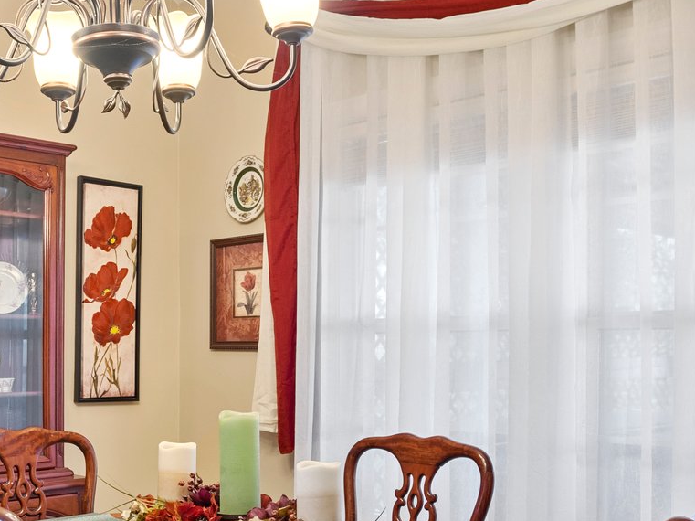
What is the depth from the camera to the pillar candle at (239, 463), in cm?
184.0
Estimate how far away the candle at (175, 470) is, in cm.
182.9
